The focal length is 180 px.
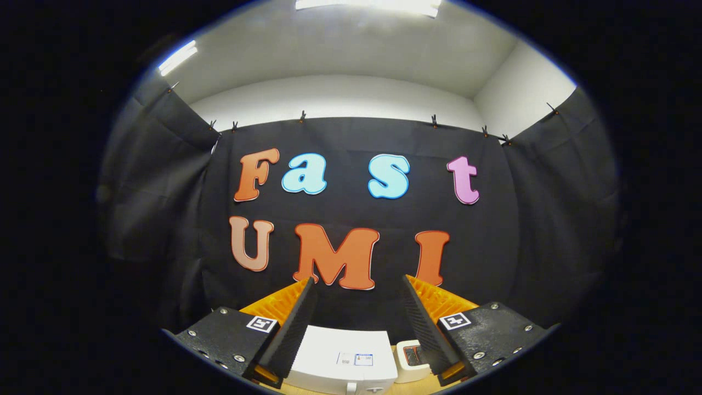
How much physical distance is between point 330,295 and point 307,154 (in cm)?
73.8

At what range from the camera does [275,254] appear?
2.304 feet

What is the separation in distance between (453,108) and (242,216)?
8.939 feet

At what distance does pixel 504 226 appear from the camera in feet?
2.10

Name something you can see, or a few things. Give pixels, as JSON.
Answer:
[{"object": "microwave", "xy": [343, 356]}, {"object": "small white container", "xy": [408, 359]}, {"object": "cloth wall", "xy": [548, 230]}, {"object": "light wooden table", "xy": [417, 388]}]

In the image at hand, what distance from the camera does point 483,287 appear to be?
0.58 m

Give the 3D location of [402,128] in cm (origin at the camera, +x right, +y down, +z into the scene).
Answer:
(24.0, -44.9, 82.8)

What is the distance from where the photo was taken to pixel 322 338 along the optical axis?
0.39 m

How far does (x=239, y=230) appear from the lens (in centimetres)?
75.2

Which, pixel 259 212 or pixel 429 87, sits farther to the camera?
pixel 429 87

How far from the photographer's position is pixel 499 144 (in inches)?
30.83

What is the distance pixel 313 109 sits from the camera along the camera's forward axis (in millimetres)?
1857

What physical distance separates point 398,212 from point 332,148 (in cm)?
45.7

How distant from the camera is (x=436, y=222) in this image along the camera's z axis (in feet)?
2.24

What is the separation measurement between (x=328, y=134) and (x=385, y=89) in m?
1.91

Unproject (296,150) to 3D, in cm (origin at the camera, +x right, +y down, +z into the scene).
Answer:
(-30.4, -32.0, 84.4)

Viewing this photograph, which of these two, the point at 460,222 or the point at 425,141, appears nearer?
the point at 460,222
